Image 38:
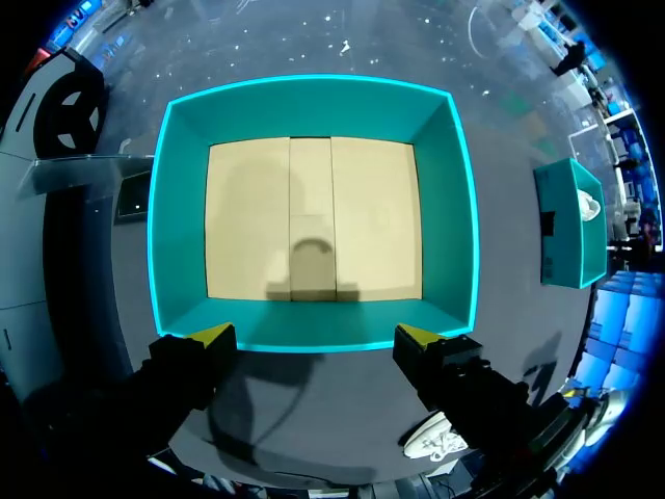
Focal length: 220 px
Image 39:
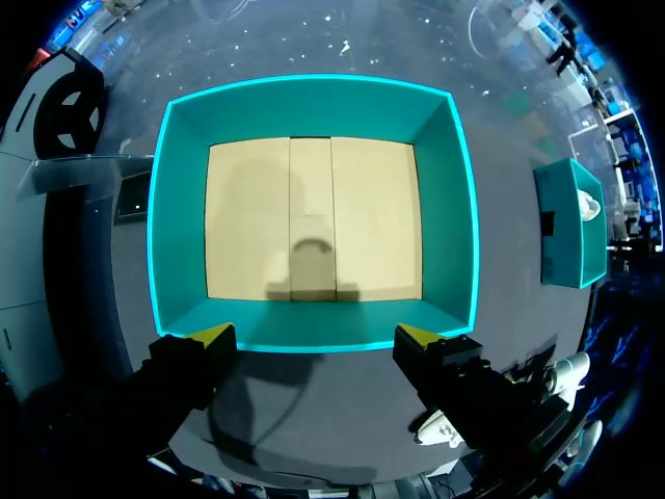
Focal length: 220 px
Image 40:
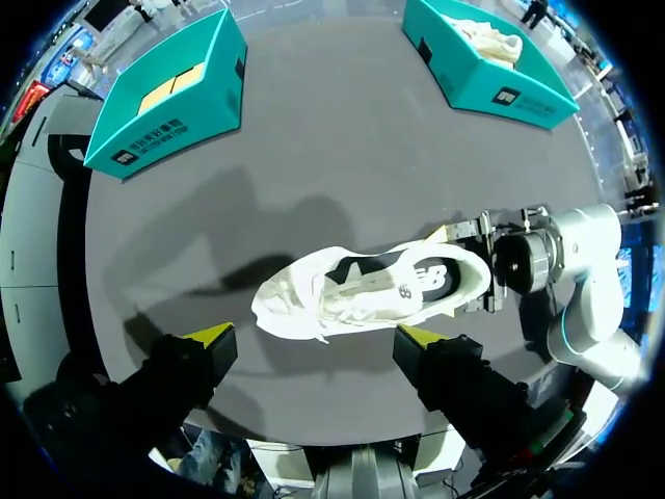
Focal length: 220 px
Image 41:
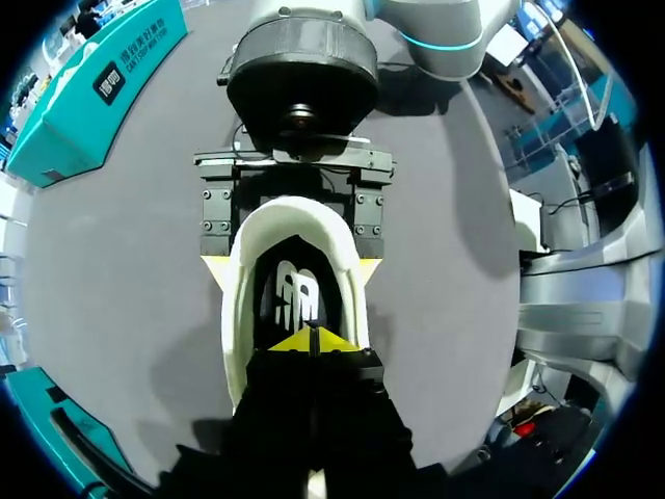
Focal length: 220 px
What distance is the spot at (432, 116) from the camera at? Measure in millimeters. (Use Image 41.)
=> Roughly 247 mm.
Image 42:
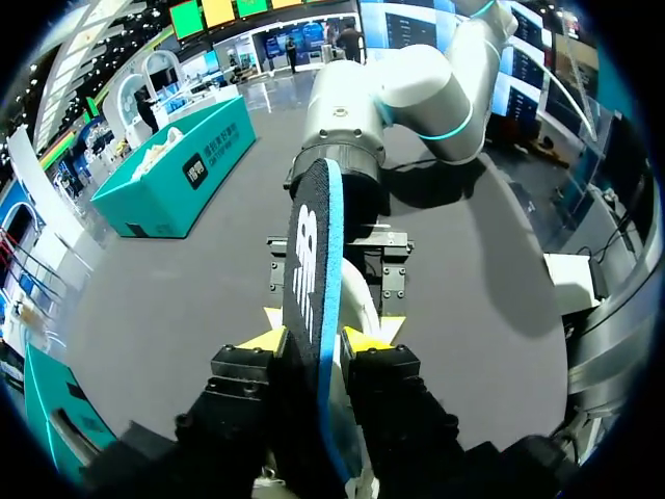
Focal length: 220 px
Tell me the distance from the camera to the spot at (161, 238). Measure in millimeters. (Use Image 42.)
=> That's 356 mm.
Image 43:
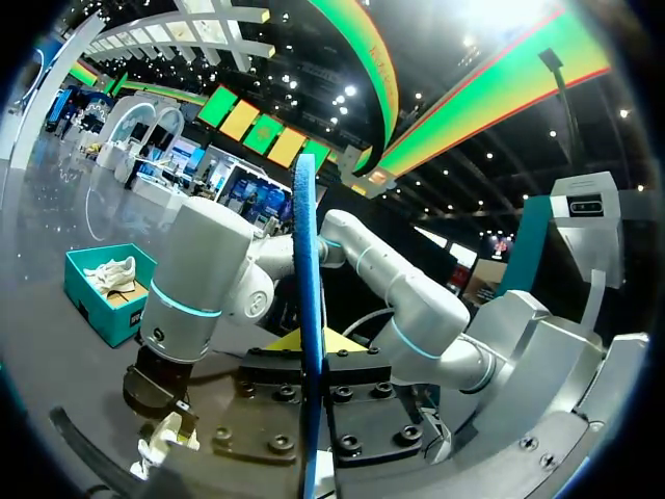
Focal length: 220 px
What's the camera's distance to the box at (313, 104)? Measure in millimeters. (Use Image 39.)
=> It's roughly 245 mm from the lens.
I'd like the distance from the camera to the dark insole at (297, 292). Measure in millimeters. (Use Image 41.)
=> It's 146 mm away.
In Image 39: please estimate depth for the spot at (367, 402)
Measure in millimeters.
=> Estimated at 342 mm.
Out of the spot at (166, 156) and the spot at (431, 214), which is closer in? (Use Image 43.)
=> Closer: the spot at (166, 156)
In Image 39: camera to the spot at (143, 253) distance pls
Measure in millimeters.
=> Estimated at 328 mm.
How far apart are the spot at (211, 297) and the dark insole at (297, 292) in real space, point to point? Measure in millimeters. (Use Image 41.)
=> I'd say 90 mm.
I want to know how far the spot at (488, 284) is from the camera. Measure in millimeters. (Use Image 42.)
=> Depth: 216 mm.
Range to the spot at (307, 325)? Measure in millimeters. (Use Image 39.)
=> The spot at (307, 325) sits about 241 mm away.
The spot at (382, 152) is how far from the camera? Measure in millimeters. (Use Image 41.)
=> It's roughly 129 mm from the lens.
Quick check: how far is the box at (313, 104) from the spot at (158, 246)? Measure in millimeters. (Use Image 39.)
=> My estimate is 263 mm.
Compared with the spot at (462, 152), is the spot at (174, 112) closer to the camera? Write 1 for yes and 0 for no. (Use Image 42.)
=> 0
